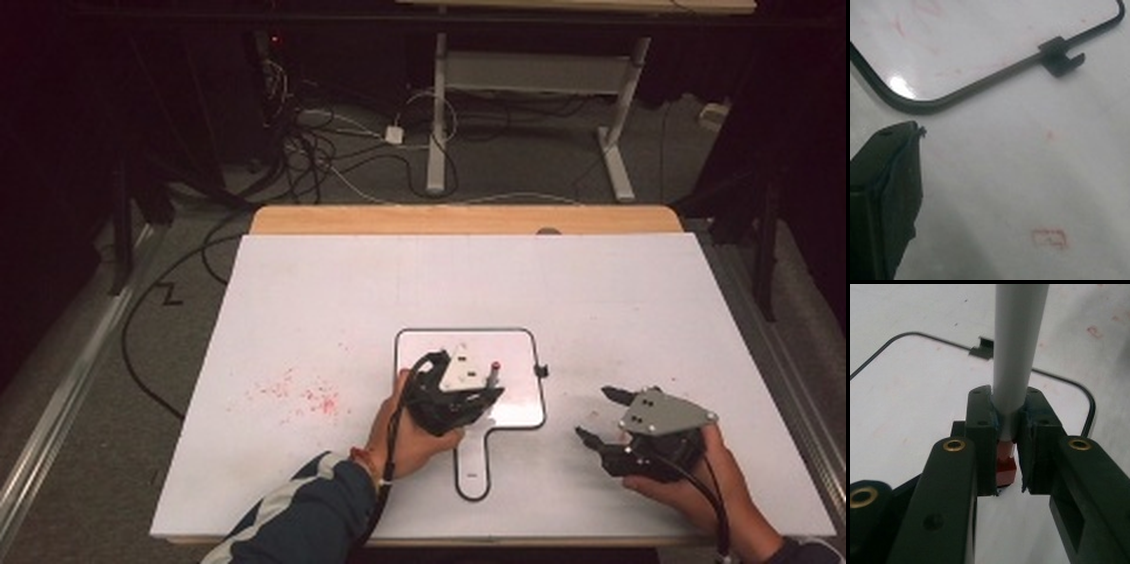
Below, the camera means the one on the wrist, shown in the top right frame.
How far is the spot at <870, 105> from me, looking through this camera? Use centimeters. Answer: 15.5 cm
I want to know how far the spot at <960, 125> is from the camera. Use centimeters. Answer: 16.2 cm
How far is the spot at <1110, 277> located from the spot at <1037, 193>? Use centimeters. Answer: 4.1 cm
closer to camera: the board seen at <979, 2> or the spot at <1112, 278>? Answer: the spot at <1112, 278>
